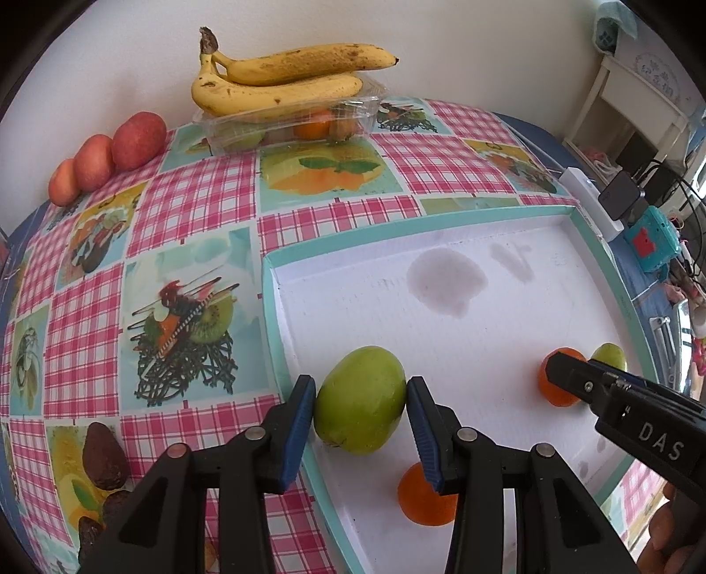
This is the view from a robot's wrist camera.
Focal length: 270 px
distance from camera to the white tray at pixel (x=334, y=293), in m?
Maybe 0.165 metres.

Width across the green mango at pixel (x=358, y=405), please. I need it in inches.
About 1.4 inches, judging by the image.

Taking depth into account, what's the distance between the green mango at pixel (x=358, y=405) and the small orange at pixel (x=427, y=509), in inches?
I'd say 2.4 inches.

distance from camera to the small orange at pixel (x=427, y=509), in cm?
It's 9.6 centimetres away.

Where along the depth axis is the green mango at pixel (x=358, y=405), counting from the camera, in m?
0.102 metres.

